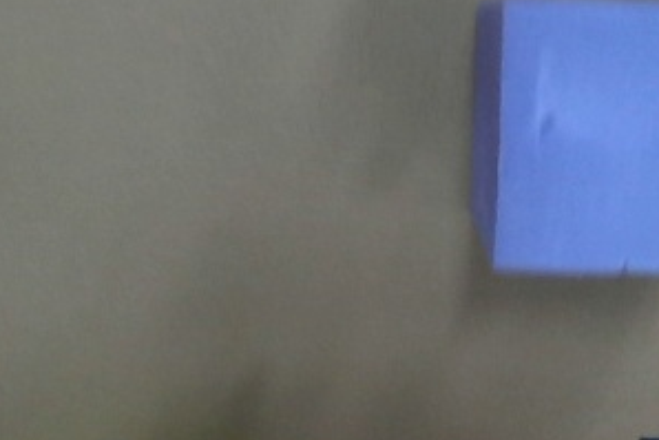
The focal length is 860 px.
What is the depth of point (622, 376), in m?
0.256
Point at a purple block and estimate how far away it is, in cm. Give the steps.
Location: (622, 109)
Opposite edges: (618, 273), (626, 1)
Size in pixels = √((626 − 618)² + (273 − 1)²) = 272 px
True size ≈ 6.0 cm
Depth = focal length × true size / size in pixels = 860 × 6.0 / 272 = 19.0 cm
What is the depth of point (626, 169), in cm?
18.8
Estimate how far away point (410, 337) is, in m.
0.252
